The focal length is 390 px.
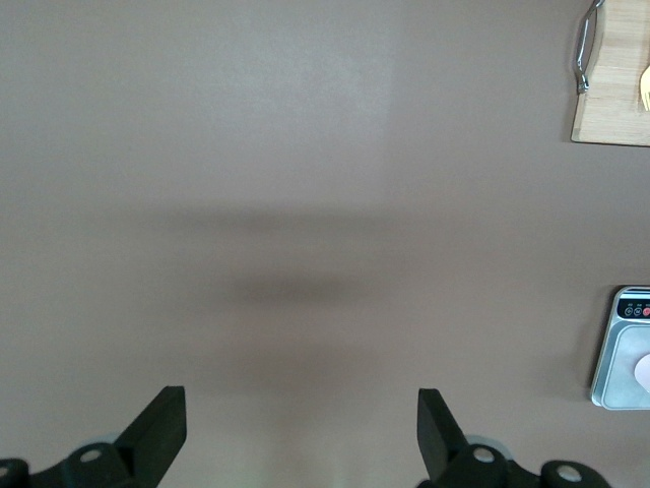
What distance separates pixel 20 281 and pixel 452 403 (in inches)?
25.16

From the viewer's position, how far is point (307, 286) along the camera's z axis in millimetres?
544

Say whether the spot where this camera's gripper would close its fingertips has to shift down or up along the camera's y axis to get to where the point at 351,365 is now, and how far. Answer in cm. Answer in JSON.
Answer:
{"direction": "down", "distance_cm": 11.1}

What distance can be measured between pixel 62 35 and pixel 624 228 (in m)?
0.763

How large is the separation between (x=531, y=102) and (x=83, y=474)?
57.1 centimetres

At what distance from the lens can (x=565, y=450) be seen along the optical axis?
66.3 centimetres

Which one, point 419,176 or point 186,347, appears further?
point 186,347

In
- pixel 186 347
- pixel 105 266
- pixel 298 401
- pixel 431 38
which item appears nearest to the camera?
pixel 431 38

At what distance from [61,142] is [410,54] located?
43.4 cm

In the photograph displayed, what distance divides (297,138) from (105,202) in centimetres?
25.5

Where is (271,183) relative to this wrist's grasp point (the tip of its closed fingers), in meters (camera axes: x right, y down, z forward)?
(-0.062, -0.145, 0.339)

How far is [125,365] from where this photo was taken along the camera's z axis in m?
0.554

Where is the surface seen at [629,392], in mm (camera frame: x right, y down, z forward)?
(467, 224, 606)

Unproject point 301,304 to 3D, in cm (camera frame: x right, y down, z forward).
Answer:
(-3.8, 7.8, 55.1)

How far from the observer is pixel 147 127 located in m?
0.473

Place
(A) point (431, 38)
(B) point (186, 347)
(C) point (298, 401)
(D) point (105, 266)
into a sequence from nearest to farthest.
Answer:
1. (A) point (431, 38)
2. (D) point (105, 266)
3. (B) point (186, 347)
4. (C) point (298, 401)

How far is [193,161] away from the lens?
1.599 feet

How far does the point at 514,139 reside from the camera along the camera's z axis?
1.682 feet

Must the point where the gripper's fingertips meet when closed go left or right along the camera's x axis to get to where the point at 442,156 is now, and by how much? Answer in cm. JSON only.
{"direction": "right", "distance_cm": 15.9}

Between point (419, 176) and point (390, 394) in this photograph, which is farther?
point (390, 394)

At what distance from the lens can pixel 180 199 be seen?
49.9 cm

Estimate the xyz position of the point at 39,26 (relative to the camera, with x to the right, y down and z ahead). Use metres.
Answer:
(-0.321, -0.246, 0.435)

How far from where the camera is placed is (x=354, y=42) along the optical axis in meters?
0.465

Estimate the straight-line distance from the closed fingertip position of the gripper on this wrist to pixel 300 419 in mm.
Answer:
484

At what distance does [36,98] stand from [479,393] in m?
0.724

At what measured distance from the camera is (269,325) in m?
0.556
